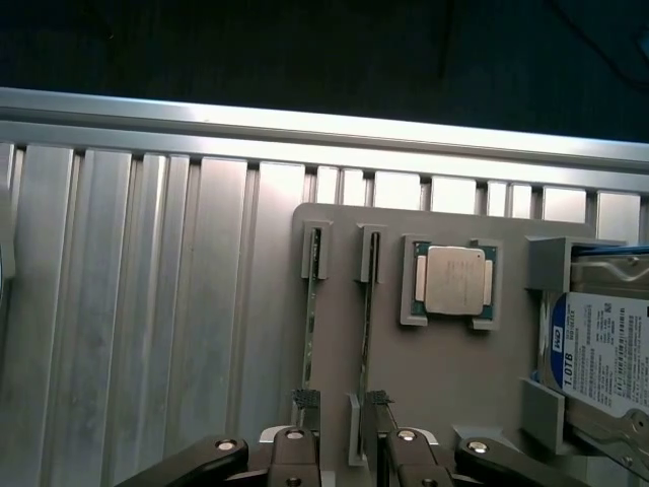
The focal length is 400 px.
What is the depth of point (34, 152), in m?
0.268
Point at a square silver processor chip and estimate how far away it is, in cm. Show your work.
Position in the image: (453, 268)
Edge pixels: (453, 315), (457, 248)
Size in pixels = √((457 − 453)² + (315 − 248)²) = 67 px
Real size ≈ 4.2 cm
Distance = focal length × real size ÷ size in pixels = 400 × 4.2 ÷ 67 = 25.1 cm
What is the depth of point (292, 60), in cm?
113.7
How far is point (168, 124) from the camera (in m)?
0.274
